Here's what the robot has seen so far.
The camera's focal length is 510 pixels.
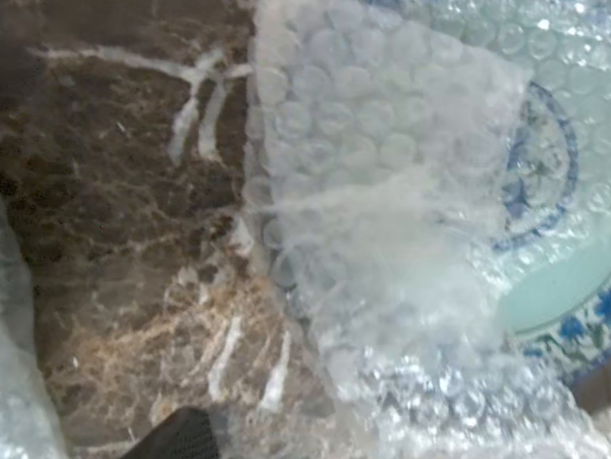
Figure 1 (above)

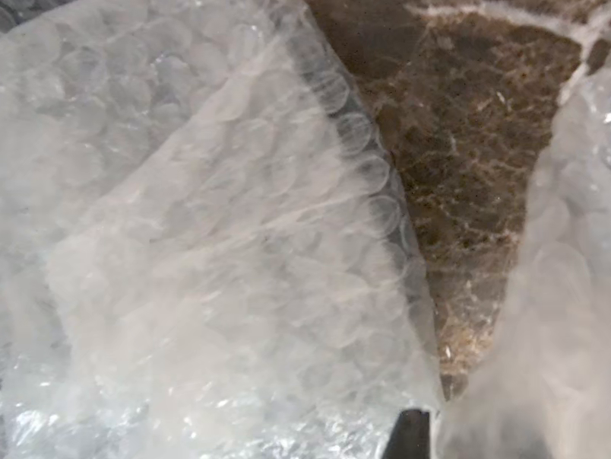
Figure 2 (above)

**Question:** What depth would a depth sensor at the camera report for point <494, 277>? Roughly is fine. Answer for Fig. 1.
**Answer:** 6 inches.

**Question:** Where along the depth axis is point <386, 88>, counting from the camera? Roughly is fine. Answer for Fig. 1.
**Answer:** 5 inches.

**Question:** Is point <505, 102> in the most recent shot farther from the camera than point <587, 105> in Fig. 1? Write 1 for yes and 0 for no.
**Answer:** 0

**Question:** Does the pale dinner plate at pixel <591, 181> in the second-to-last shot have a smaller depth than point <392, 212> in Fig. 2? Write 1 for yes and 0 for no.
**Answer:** 0

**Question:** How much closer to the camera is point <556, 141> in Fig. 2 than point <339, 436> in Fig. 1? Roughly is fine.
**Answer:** 3 inches.

